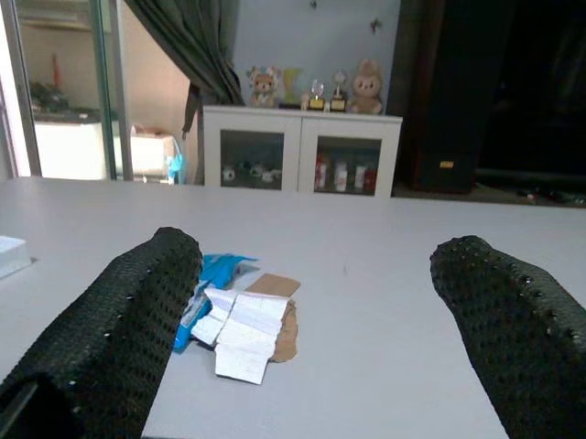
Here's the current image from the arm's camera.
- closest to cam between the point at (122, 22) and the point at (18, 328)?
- the point at (18, 328)
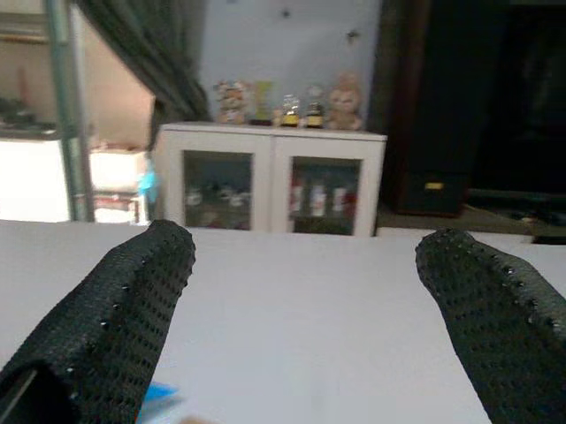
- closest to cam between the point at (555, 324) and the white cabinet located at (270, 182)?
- the point at (555, 324)
